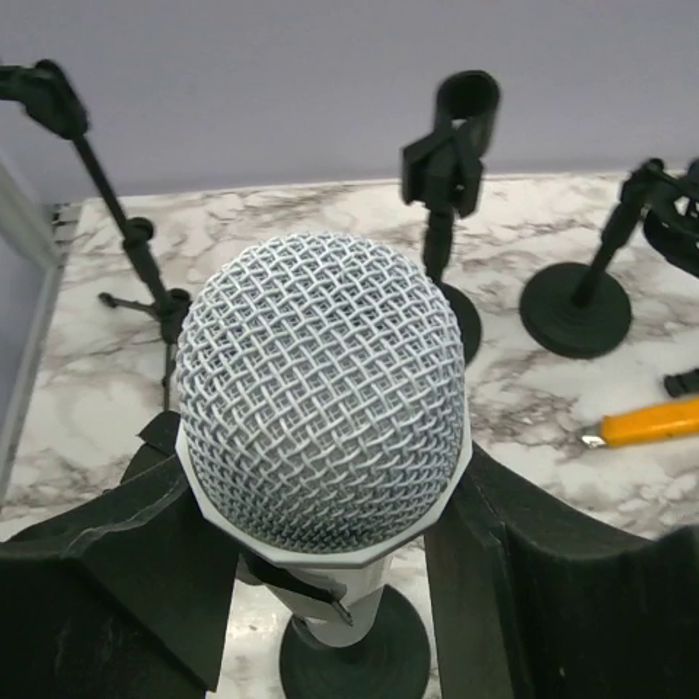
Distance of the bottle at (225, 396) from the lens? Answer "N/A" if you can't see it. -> N/A
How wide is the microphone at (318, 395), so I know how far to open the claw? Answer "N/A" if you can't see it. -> I'd estimate 51 millimetres.
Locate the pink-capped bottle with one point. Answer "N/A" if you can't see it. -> N/A
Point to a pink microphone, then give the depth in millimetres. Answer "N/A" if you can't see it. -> N/A
